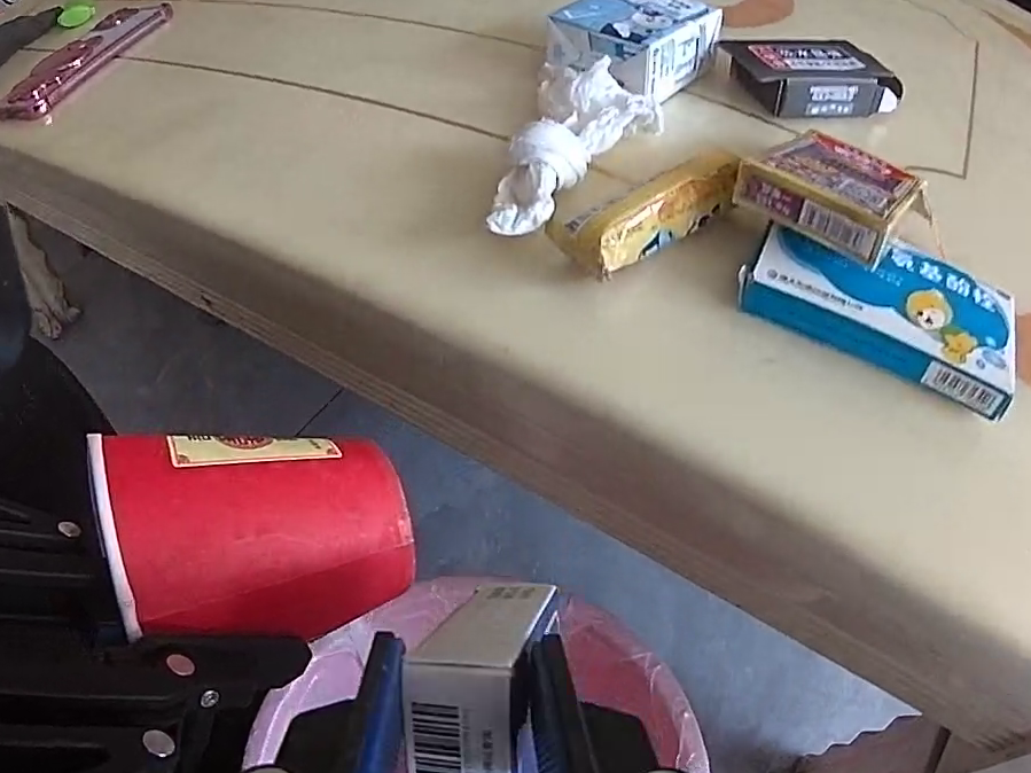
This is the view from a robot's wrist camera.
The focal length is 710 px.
If the white tissue seen at column 586, row 110 were pushed to the red paper cup seen at column 223, row 535, would it move closer to the viewer or farther from the viewer?

closer

can you tell me if the white tissue seen at column 586, row 110 is down or up from the red paper cup seen at column 223, row 535 in the picture?

up

which way must the red paper cup seen at column 223, row 535 travel sideways to end up centred in the photo?

right

With the gripper camera view in mind, would the red paper cup seen at column 223, row 535 be wider than 9.5 cm?

Nope.

To be placed on the white tissue seen at column 586, row 110, does the box seen at column 918, row 317 have to go down or up in the frame?

up

